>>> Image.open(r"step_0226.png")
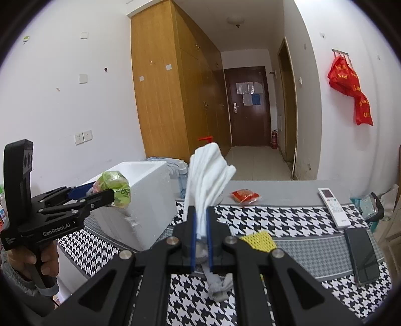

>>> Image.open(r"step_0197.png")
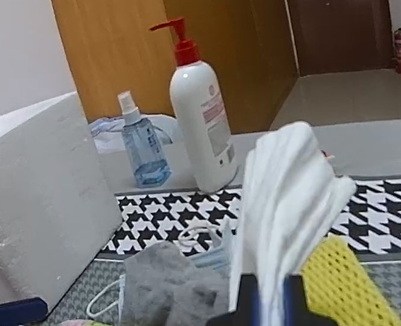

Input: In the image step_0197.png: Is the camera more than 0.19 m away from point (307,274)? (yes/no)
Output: Yes.
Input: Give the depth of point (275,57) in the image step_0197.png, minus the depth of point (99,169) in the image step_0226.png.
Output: 1.82 m.
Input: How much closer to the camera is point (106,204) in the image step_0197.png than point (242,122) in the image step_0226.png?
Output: 3.22 m.
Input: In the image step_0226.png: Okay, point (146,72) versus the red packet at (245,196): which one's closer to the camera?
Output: The red packet at (245,196).
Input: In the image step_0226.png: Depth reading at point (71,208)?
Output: Approximately 0.12 m.
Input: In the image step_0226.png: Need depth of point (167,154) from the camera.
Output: Approximately 1.68 m.
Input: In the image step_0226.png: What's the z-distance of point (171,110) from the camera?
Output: Approximately 1.45 m.
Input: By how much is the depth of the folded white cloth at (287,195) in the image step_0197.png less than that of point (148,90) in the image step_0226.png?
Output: 1.28 m.
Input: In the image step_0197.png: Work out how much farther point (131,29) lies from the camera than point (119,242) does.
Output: Approximately 1.11 m.
